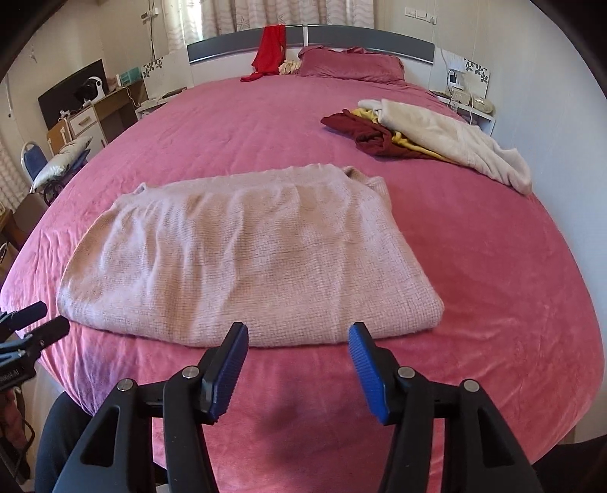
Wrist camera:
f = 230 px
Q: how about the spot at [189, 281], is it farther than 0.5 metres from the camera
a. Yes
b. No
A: b
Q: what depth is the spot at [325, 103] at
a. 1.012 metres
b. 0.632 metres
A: b
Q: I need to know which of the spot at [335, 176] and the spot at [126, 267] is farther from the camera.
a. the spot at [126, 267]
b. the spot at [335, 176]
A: b
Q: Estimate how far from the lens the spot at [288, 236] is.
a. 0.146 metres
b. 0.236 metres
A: b
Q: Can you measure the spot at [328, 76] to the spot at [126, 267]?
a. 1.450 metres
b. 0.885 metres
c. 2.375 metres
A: a
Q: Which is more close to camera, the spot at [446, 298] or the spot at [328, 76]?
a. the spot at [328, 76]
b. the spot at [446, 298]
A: b
